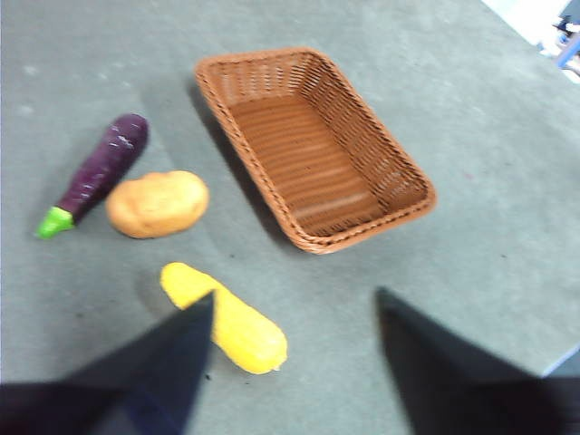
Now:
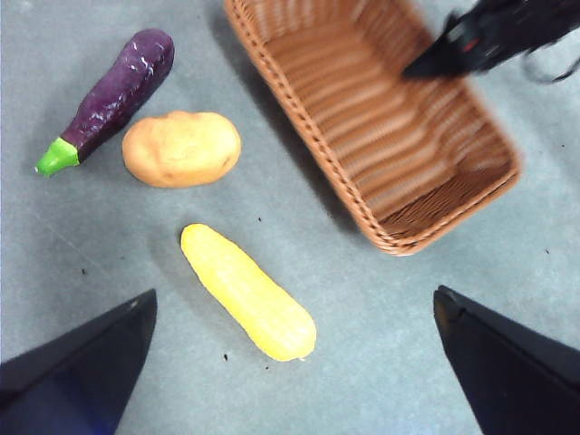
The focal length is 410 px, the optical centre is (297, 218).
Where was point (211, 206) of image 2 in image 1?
[188, 249]
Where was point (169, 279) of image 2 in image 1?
[153, 314]
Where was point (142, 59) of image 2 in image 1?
[122, 137]
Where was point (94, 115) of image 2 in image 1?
[83, 185]
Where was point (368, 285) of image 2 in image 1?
[336, 303]
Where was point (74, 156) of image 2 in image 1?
[68, 220]
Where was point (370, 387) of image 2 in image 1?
[346, 393]
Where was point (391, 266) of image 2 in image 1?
[355, 284]
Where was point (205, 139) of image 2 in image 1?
[174, 191]
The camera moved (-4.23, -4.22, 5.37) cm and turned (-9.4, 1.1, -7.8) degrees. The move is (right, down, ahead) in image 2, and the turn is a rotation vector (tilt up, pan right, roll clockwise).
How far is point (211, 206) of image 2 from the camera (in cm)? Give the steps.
Match in image 1: (188, 249)
Lens distortion: small
Without the rotation = (188, 249) rotated by (9.4, -1.1, 7.8) degrees = (180, 166)
Shift in y = 166 − 206 = -40 px
Pixels from centre = 166 − 218 = -52 px
Depth = (focal length × move down − pixels from centre × move ahead) ÷ shift = (410 × (-4.22) − (-52) × 5.37) ÷ (-40) = (-1730.2 − (-279.24)) ÷ (-40) = -1450.96 ÷ (-40) = 36.3 cm
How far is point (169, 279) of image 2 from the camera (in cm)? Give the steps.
Match in image 1: (153, 314)
Lens distortion: small
Without the rotation = (153, 314) rotated by (9.4, -1.1, 7.8) degrees = (140, 225)
Shift in y = 225 − 279 = -54 px
Pixels from centre = 225 − 218 = 7 px
Depth = (focal length × move down − pixels from centre × move ahead) ÷ shift = (410 × (-4.22) − 7 × 5.37) ÷ (-54) = (-1730.2 − 37.59) ÷ (-54) = -1767.79 ÷ (-54) = 32.7 cm
